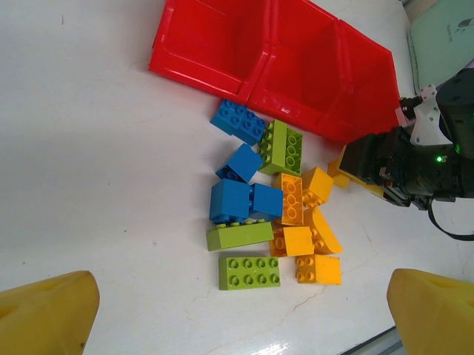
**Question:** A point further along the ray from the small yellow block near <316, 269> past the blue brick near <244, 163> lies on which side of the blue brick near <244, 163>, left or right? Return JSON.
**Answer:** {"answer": "left"}

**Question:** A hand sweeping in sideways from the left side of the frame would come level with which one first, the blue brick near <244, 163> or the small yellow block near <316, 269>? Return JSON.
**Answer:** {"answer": "the blue brick"}

